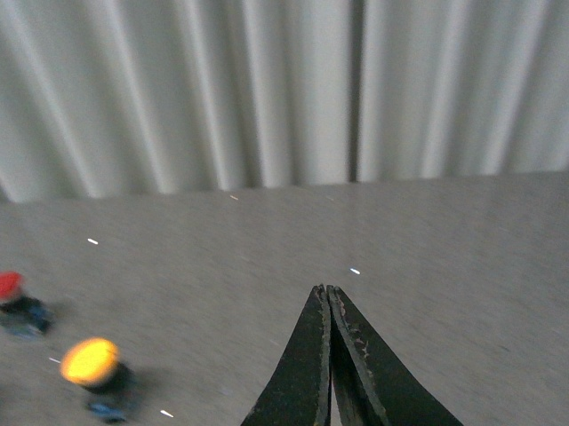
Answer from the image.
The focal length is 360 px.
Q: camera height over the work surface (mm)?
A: roughly 330 mm
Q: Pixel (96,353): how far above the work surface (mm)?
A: roughly 80 mm
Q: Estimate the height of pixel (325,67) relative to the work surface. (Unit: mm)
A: roughly 219 mm
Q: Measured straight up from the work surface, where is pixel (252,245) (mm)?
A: roughly 0 mm
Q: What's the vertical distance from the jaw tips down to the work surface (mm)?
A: roughly 256 mm
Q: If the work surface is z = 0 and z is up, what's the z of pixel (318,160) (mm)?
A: roughly 54 mm
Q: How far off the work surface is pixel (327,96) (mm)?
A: roughly 173 mm
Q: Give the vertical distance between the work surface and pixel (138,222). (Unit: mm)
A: roughly 0 mm
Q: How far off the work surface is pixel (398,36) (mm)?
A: roughly 257 mm
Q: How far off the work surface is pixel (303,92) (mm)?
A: roughly 182 mm
